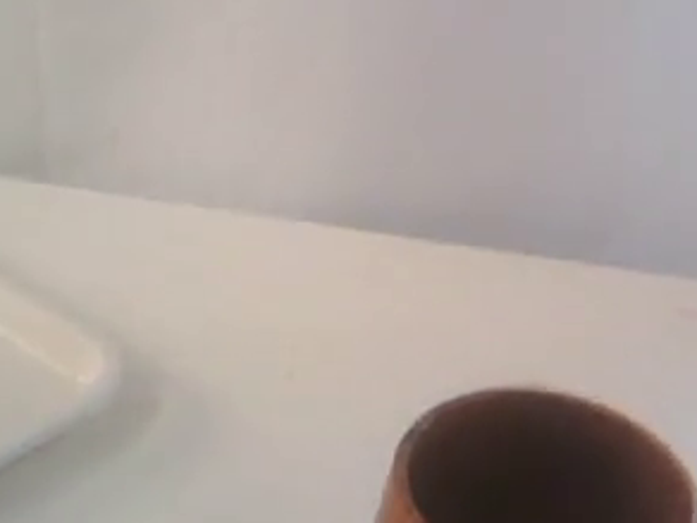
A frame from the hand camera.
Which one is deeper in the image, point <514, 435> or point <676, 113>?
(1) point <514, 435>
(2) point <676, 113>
2

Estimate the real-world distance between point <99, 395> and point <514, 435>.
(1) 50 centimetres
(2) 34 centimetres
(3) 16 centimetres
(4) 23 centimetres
3

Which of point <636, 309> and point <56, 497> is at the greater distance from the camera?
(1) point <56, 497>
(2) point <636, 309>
2

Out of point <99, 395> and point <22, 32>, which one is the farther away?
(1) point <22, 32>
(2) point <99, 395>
1

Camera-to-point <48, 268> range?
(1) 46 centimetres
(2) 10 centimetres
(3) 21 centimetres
1

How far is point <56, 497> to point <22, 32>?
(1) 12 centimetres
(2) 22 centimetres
2

